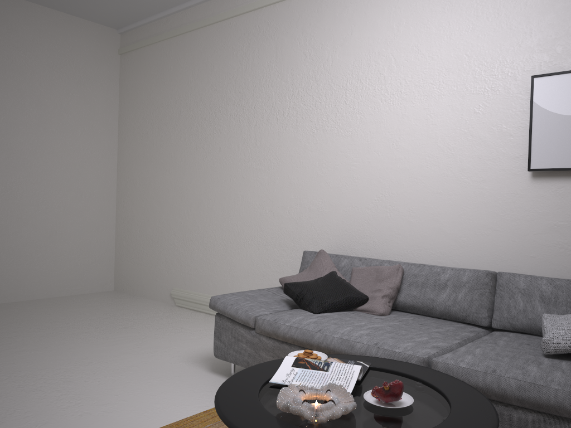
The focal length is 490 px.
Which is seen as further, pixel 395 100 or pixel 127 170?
pixel 127 170

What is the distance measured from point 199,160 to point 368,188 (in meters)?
2.07

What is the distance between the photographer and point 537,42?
3014 mm

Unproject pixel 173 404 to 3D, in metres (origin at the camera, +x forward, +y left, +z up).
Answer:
(2.69, 0.72, -1.04)

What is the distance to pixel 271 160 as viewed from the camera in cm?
443

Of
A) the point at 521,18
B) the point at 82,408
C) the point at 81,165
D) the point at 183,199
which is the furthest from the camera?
the point at 81,165

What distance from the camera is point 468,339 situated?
104 inches

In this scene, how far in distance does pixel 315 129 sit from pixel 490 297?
2003 mm

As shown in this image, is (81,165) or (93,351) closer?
(93,351)

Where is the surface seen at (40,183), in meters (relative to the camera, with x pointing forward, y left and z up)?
(5.43, 2.91, 0.34)

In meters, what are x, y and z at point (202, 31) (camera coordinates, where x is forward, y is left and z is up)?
(5.08, 1.06, 1.88)

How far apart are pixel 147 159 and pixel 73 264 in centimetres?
150

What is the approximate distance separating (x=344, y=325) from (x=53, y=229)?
166 inches

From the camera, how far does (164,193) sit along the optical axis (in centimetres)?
547

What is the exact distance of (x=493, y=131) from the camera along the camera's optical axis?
10.4ft

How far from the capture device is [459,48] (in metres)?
3.33

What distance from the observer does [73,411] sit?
256 centimetres

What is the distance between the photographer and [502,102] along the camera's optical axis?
3.15 metres

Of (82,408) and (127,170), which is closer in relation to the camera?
(82,408)

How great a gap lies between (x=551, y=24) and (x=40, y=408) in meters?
3.61

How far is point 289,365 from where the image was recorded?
1897 mm

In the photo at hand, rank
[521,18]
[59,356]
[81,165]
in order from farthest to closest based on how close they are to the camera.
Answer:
[81,165]
[59,356]
[521,18]

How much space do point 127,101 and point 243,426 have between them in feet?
17.5
